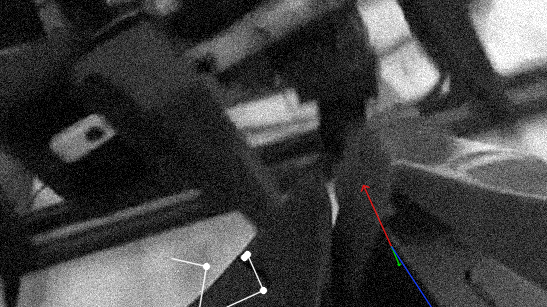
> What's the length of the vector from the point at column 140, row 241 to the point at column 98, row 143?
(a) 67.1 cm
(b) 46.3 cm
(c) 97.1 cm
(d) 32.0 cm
(b)
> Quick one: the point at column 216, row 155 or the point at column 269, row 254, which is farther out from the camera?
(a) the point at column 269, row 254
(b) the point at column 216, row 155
(b)
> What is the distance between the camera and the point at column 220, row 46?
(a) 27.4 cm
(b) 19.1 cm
(b)
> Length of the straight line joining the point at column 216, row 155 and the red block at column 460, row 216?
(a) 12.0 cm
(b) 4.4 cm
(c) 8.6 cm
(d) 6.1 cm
(c)
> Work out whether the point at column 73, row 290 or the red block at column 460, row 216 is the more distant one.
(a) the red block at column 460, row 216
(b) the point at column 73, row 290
(b)
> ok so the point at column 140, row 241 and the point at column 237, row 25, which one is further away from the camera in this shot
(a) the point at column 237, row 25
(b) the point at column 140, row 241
(b)
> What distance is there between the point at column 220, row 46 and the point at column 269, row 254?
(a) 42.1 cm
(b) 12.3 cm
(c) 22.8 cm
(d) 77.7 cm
(b)
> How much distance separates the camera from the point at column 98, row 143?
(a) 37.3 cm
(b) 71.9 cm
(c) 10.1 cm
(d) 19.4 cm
(d)
